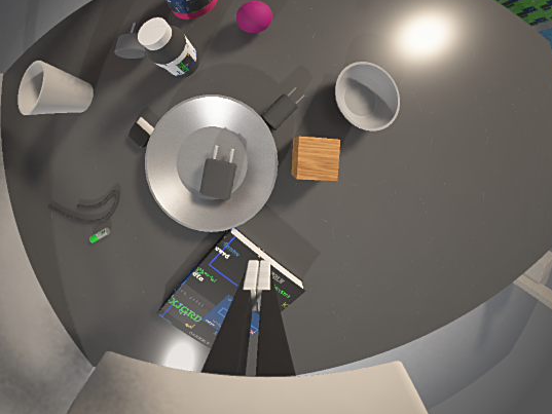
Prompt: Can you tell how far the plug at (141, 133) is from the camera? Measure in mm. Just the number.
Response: 239

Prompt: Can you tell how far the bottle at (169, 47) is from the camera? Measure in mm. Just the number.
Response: 161

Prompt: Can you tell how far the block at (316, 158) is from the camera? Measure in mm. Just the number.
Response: 227

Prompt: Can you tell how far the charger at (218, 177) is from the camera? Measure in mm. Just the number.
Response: 247

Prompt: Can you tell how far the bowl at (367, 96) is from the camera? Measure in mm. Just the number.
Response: 250

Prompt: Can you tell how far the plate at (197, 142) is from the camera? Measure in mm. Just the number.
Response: 254

